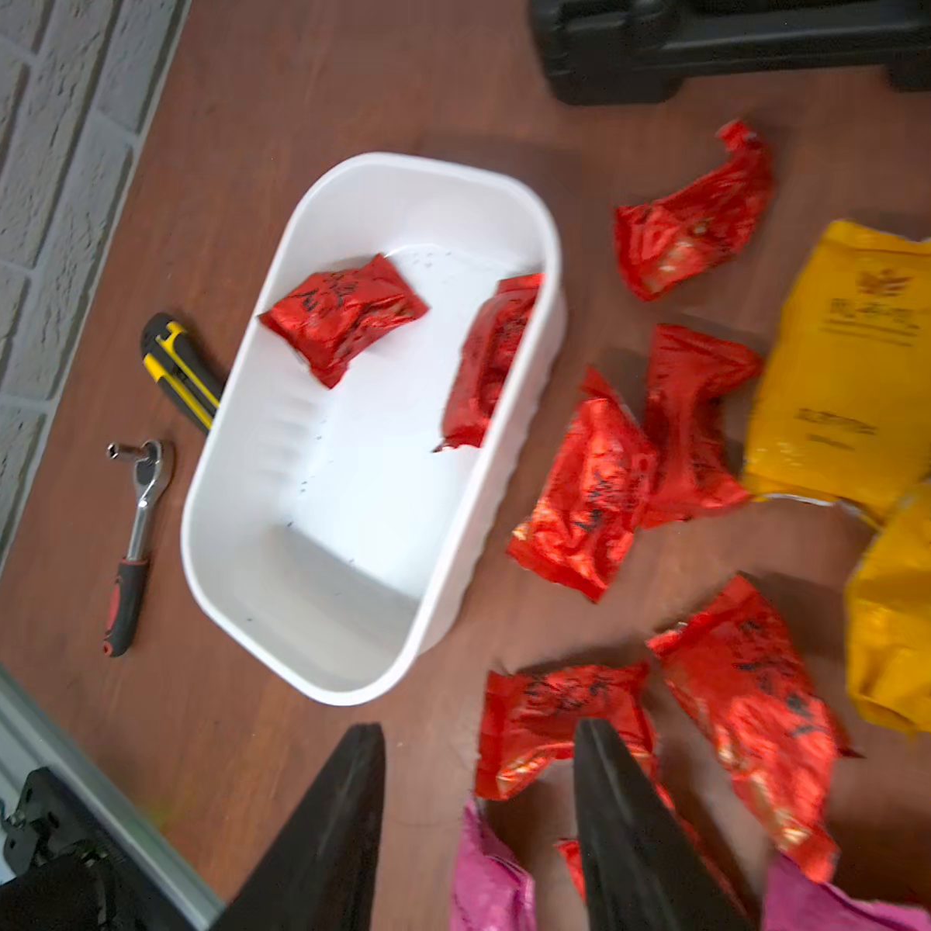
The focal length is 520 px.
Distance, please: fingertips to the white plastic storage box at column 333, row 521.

about 254 millimetres

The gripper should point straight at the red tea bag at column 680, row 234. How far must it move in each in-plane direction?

90 millimetres right and 66 millimetres up

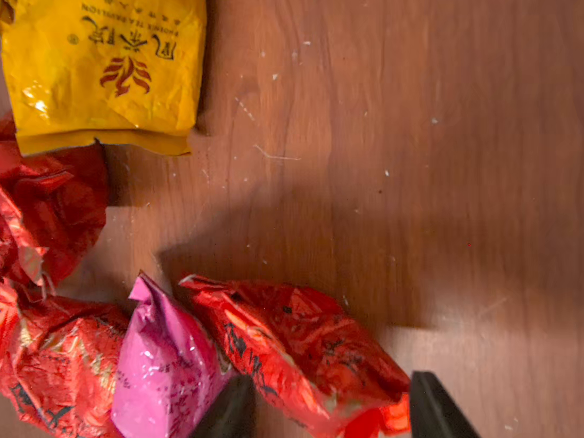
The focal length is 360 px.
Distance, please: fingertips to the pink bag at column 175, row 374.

about 59 millimetres

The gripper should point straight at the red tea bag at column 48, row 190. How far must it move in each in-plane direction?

106 millimetres left and 30 millimetres up

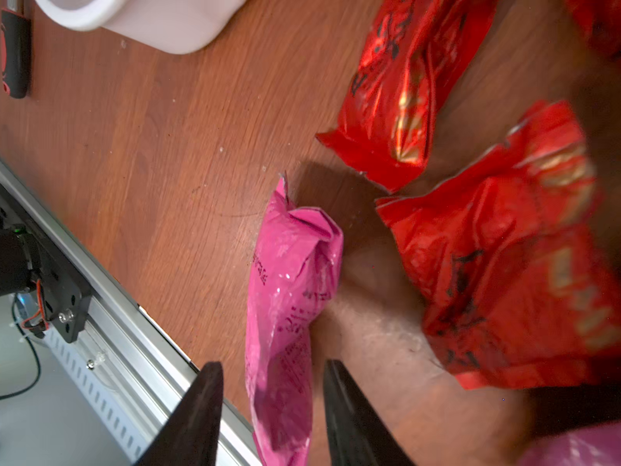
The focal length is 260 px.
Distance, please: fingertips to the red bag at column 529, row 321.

about 85 millimetres

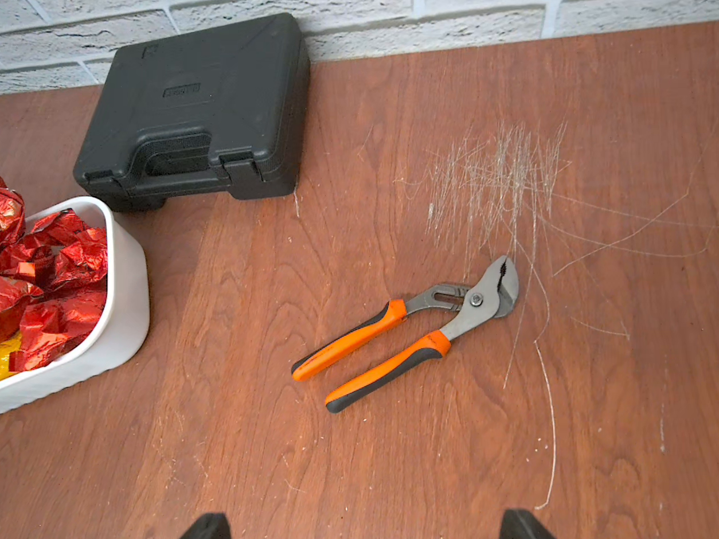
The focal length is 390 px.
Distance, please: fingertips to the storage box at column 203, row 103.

about 418 millimetres

